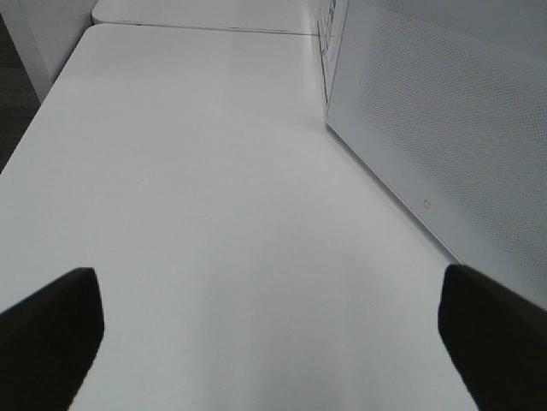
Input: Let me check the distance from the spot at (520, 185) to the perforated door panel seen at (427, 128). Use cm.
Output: 9.2 centimetres
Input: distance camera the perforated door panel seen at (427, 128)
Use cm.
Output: 36.8 centimetres
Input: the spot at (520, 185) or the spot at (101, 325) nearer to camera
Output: The spot at (101, 325)
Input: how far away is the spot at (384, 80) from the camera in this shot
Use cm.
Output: 41.2 centimetres
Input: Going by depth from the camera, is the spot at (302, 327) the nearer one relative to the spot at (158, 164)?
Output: Yes
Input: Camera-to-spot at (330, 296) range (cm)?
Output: 36.6 centimetres
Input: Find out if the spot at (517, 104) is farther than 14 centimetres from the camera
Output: Yes
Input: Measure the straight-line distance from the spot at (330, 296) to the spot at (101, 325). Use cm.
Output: 27.1 centimetres
